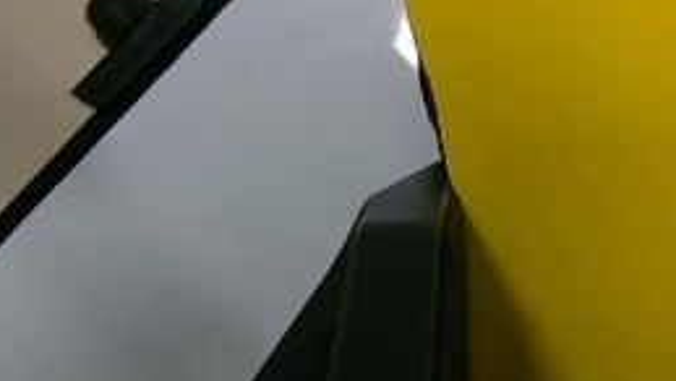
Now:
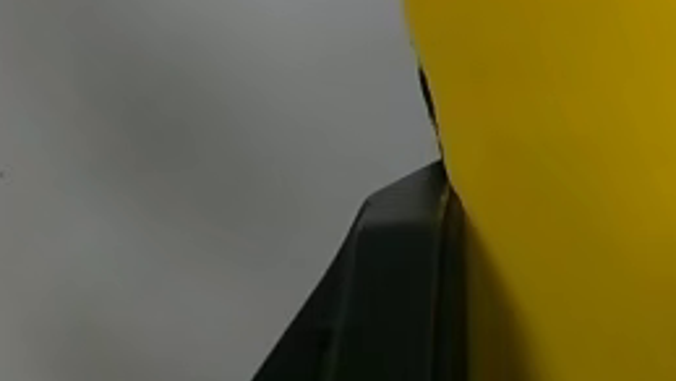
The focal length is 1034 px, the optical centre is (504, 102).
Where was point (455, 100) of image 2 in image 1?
moved
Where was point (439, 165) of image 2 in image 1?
on the gripper
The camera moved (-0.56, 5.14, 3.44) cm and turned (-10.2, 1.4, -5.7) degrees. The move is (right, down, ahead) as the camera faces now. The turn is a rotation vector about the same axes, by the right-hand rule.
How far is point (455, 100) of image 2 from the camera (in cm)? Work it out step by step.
Same point in image 1: it moved, so can't triangulate
Estimated depth ≈ 9.4 cm
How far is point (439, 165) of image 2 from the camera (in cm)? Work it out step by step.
Same point in image 1: it moves with the camera, so can't triangulate
Estimated depth ≈ 9.8 cm
